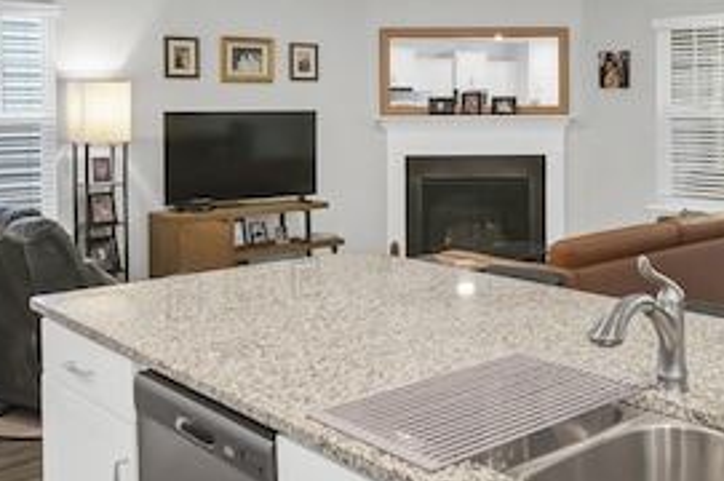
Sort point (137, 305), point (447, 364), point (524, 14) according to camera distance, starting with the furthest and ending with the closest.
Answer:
point (524, 14) → point (137, 305) → point (447, 364)

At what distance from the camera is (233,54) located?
6.99m

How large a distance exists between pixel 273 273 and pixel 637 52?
4962 millimetres

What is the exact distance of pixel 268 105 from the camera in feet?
23.6

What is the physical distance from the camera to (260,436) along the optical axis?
1.72 meters

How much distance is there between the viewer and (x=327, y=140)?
295 inches

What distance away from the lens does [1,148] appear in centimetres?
620

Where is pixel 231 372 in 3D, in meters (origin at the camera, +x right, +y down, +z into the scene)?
(-0.24, 0.25, 1.91)

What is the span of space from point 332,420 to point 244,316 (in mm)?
860

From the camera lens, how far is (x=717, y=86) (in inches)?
258

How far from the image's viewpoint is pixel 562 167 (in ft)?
24.5

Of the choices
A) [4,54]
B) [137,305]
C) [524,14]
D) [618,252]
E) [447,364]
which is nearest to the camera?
[447,364]

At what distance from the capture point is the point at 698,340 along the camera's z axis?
1952 millimetres

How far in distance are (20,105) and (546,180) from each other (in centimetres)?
385

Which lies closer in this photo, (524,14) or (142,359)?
(142,359)

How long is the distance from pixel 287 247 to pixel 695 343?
513cm

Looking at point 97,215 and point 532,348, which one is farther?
point 97,215

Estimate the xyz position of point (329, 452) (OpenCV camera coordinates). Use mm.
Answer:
(-41, 326, 1506)

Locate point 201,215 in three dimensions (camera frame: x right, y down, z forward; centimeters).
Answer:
(-103, -19, 650)

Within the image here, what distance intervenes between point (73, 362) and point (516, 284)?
1.17m

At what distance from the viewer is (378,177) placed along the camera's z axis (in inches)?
303

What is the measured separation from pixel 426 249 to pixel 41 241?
168 inches

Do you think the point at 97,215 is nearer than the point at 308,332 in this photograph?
No
